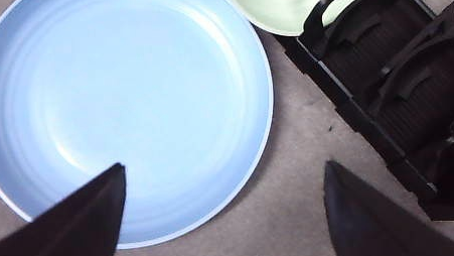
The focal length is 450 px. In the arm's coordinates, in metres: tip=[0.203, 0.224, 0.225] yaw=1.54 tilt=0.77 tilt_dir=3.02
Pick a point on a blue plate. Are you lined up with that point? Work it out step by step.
Blue plate: pixel (121, 101)
Spot straight below the gripper: (197, 222)
Error right in the image: about -0.057 m
Error up in the image: about 0.081 m
Image right, in the arm's axes = (cos(yaw), sin(yaw)) = (cos(1.54), sin(1.54)) = (0.031, 1.000)
Image up, in the arm's axes = (-sin(yaw), cos(yaw)) = (-1.000, 0.031)
Move = error right * image right + error up * image up = -0.057 * (0.031, 1.000) + 0.081 * (-1.000, 0.031) = (-0.083, -0.054) m
New position = tip + move = (0.203, 0.224) + (-0.083, -0.054) = (0.120, 0.170) m
Length of the move = sqrt((-0.083)^2 + (-0.054)^2) = 0.099 m
Lined up (within 0.02 m)? 0.099 >= 0.02, so no
